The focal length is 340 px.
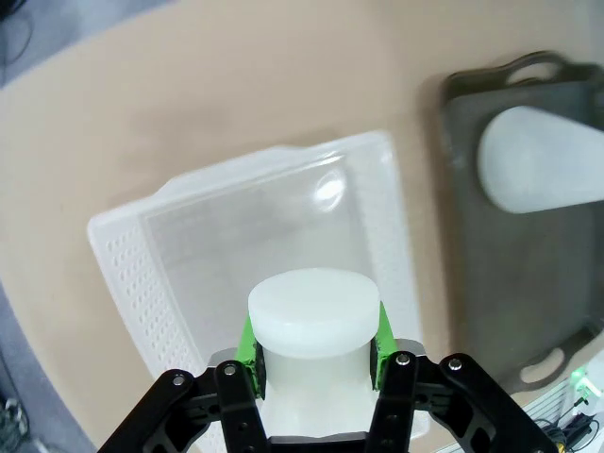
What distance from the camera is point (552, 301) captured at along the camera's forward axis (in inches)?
13.82

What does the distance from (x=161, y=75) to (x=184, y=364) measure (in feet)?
0.846

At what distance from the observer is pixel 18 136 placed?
0.807 feet

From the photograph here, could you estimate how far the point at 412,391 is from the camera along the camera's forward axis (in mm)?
87

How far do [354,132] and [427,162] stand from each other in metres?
0.075

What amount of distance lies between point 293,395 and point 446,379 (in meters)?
0.059

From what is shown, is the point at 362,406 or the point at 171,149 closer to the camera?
the point at 362,406

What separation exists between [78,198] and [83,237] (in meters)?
0.037

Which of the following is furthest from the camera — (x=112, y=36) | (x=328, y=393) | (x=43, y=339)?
(x=43, y=339)

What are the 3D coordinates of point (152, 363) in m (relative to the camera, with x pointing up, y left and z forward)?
(-0.103, 0.116, 0.237)

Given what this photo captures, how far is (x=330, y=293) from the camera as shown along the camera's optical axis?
0.128 m

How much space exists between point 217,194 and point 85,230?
13.4 cm

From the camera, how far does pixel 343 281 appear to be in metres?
0.135

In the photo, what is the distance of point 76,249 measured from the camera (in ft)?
0.917

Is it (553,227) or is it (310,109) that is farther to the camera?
(553,227)

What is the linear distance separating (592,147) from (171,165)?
34.0 centimetres

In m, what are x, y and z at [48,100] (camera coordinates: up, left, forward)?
(0.123, 0.237, 0.243)

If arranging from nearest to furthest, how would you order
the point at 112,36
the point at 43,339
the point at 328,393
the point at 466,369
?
1. the point at 466,369
2. the point at 328,393
3. the point at 112,36
4. the point at 43,339

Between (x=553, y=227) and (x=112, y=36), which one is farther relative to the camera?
(x=553, y=227)

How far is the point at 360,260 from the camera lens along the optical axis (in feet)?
1.008

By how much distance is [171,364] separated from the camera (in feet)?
0.859

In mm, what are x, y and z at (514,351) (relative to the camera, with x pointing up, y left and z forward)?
(-154, -272, 361)

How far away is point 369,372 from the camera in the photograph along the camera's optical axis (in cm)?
12.3
